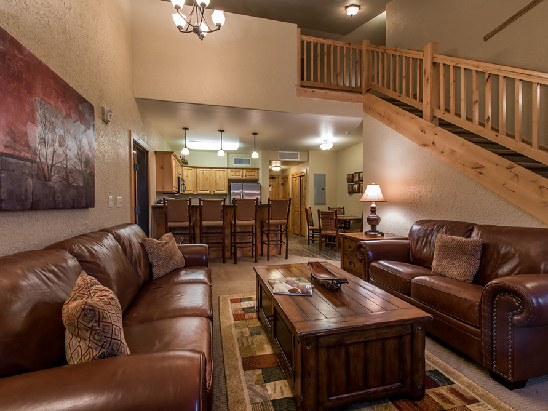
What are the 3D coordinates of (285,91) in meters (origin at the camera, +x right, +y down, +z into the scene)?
(0.18, -1.88, 4.27)

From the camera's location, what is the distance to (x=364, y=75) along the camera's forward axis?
4.60 meters

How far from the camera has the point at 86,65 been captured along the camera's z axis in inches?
83.6

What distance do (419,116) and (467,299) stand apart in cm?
269

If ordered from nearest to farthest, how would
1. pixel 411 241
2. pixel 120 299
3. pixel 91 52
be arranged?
pixel 120 299 < pixel 91 52 < pixel 411 241

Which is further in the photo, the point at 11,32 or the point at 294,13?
the point at 294,13

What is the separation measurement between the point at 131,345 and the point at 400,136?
13.0 feet

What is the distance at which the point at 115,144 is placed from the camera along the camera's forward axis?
9.15ft

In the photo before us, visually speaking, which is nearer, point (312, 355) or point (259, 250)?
point (312, 355)

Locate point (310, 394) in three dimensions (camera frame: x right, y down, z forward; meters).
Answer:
(0.18, 0.93, 1.29)

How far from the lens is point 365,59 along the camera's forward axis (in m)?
4.58

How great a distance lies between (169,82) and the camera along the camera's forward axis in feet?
12.2

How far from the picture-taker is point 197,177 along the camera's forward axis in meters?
7.76

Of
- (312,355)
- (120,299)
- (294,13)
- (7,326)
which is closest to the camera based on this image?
(7,326)

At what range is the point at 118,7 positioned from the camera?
2961 millimetres

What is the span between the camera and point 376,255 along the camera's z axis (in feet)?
9.53

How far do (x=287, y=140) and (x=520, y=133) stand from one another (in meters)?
4.41

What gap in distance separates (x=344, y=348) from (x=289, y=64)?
4.27 meters

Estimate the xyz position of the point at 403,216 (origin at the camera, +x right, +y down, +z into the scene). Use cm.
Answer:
(188, 16, 383)

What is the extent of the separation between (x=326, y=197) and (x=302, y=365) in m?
6.58

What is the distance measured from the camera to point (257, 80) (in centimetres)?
412

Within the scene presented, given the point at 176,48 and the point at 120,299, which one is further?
the point at 176,48

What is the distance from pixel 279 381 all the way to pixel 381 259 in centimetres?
182
